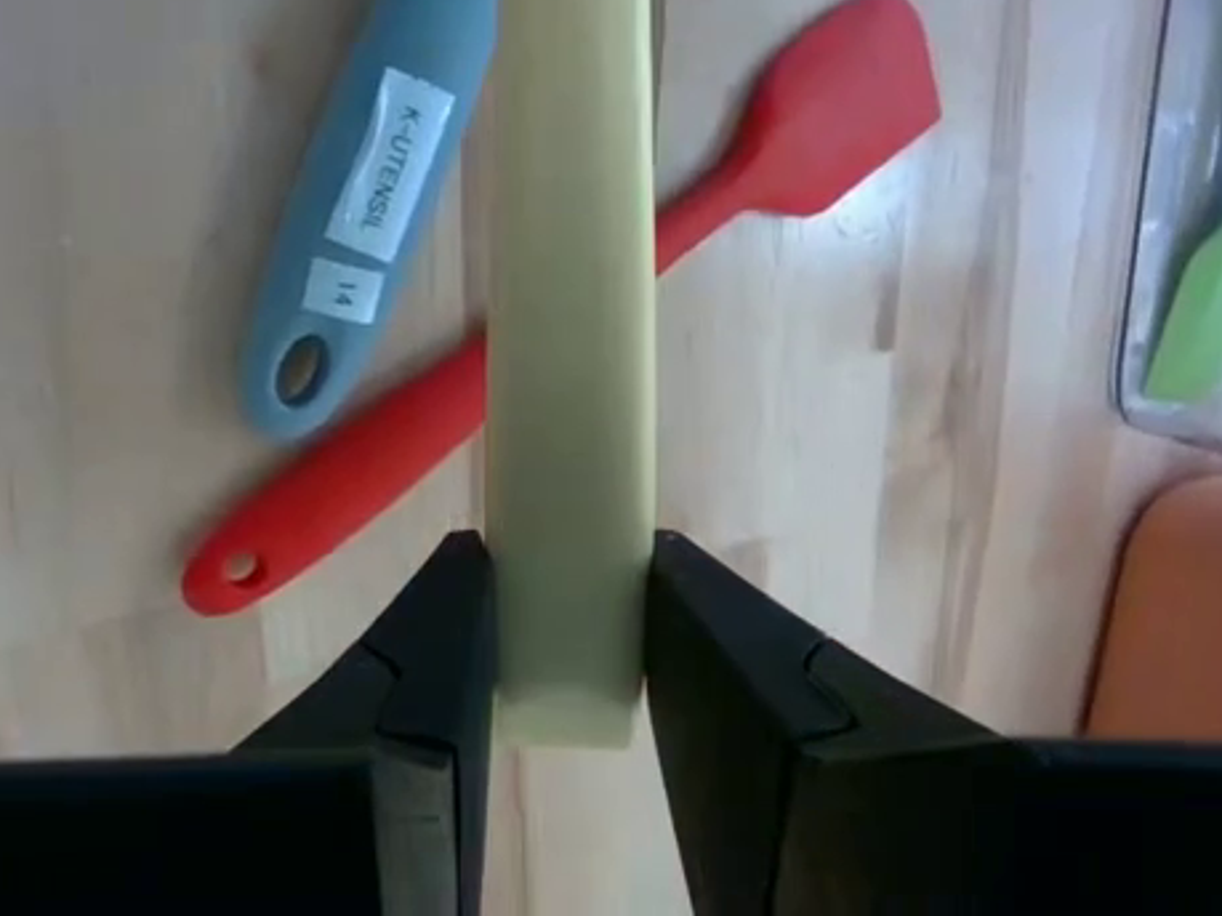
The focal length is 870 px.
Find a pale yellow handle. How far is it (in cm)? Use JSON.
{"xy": [571, 448], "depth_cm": 9.4}
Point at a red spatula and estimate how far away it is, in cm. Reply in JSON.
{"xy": [842, 105], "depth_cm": 19.6}
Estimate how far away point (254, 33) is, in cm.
13.4
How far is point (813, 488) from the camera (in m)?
0.23
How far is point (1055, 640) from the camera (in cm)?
31.8
